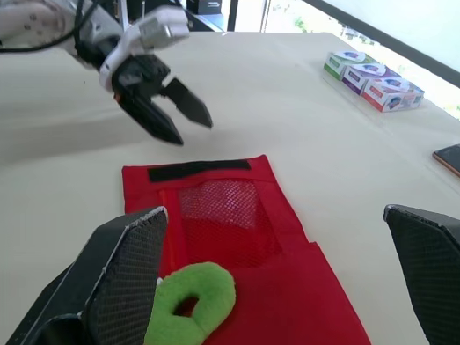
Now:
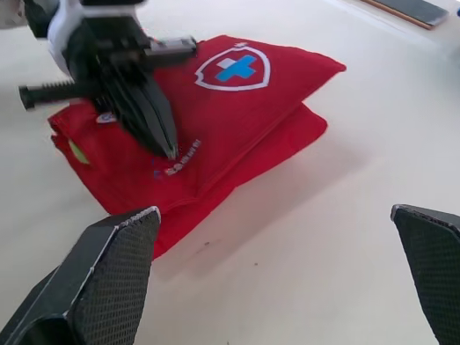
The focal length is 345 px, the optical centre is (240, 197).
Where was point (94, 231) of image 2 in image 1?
on the gripper
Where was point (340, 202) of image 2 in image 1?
out of view
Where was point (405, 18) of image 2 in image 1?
out of view
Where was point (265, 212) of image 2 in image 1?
out of view
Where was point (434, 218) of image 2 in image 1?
on the gripper
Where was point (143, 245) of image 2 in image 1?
on the gripper
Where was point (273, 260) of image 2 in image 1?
out of view
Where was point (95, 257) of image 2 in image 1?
on the gripper
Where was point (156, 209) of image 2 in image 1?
on the gripper
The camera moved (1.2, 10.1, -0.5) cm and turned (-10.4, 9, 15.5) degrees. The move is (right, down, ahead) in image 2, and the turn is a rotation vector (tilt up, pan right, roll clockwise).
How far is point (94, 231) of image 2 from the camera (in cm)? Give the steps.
In image 1: it moves with the camera, so can't triangulate
Depth ≈ 7.6 cm
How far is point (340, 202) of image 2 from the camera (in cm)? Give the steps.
In image 1: out of view, so can't triangulate
Depth ≈ 27.1 cm
